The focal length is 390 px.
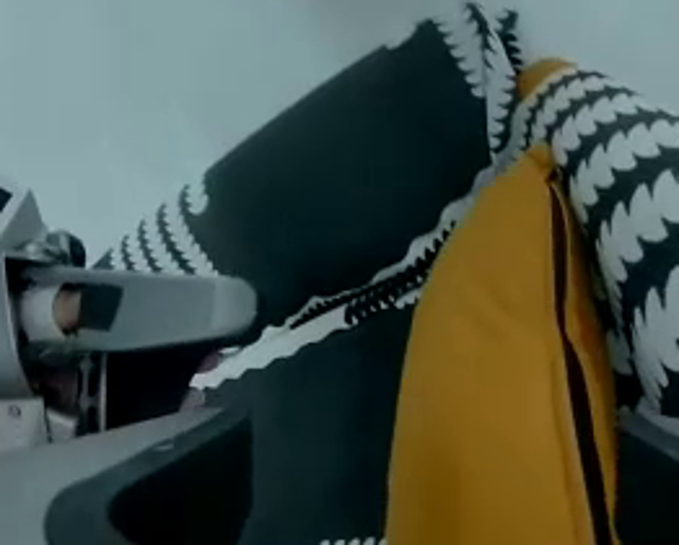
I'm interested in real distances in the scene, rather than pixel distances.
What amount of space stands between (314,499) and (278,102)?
0.518 m

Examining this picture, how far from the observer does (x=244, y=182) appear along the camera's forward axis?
0.579m

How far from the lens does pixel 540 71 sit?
38.9 centimetres

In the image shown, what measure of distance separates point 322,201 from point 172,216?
28.9 centimetres

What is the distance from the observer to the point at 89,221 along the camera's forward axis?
76.3cm

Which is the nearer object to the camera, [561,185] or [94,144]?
[561,185]

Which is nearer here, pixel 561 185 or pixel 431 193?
pixel 561 185

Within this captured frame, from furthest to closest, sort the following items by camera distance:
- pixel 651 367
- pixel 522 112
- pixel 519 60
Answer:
pixel 519 60 > pixel 522 112 > pixel 651 367

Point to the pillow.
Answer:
(498, 447)

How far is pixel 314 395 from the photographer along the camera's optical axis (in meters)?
0.528

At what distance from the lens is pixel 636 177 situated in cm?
19.2

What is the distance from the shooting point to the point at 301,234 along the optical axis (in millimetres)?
578

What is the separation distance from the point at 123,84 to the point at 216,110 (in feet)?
0.549

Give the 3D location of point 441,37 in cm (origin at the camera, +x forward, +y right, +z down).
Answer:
(40.8, 11.4, -28.1)

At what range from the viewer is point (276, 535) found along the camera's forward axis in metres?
0.399

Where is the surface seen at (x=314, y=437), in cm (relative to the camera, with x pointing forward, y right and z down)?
(47.5, -3.4, 20.0)

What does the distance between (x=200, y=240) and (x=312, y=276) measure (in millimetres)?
200

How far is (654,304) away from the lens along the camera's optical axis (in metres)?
0.160
